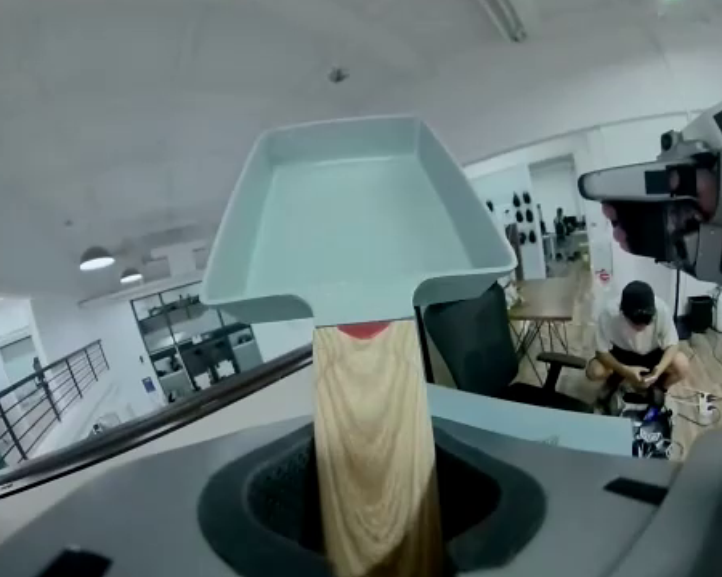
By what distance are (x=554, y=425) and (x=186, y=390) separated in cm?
880.1

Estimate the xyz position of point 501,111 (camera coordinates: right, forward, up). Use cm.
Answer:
(165.3, 228.0, 213.5)

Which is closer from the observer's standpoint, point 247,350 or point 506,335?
point 506,335

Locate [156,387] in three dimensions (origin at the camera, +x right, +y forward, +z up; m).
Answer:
(-5.896, 5.476, -2.784)

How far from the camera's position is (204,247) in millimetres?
5666

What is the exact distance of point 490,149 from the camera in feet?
8.396

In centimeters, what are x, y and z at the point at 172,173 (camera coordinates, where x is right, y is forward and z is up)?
(-320.3, 333.5, 197.1)

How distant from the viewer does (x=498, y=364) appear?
1065 mm

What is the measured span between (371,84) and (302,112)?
1.089 meters

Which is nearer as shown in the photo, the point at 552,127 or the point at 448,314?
the point at 448,314

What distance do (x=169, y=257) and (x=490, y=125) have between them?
6.734 m

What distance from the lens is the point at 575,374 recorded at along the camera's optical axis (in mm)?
1581

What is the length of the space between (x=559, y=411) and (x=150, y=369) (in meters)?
8.259

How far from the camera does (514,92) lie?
2088 millimetres

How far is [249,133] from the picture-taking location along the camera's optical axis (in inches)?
127.58

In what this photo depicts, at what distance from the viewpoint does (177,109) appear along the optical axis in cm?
217.1

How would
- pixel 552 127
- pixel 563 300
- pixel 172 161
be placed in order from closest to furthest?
1. pixel 563 300
2. pixel 552 127
3. pixel 172 161

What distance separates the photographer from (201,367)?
6.674m

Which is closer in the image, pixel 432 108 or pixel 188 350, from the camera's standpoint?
pixel 432 108

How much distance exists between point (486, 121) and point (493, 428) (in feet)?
10.866

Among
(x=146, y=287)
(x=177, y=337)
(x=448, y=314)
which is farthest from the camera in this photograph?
(x=177, y=337)

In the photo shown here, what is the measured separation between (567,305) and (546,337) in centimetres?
142.3

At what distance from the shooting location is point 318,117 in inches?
133.87
